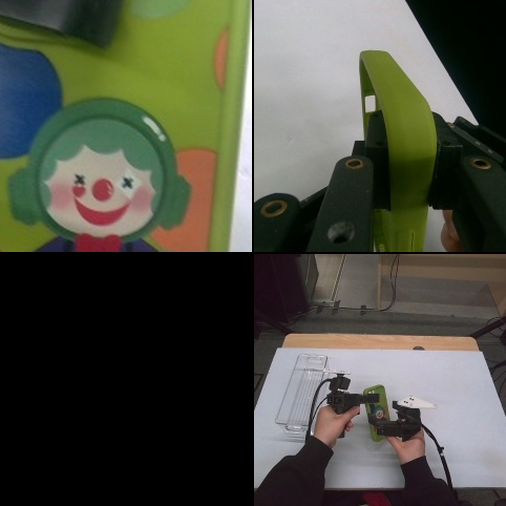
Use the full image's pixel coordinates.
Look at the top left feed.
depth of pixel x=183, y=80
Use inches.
It's roughly 3.4 inches from the lens.
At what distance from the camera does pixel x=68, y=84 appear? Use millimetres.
I'd estimate 80 millimetres.
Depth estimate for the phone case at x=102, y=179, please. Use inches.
It's about 3.2 inches away.
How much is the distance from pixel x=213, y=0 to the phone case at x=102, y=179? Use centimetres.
It's about 5.5 centimetres.
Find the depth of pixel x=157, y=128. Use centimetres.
The depth is 8.5 centimetres.
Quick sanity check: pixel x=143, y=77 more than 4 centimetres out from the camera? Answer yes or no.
Yes
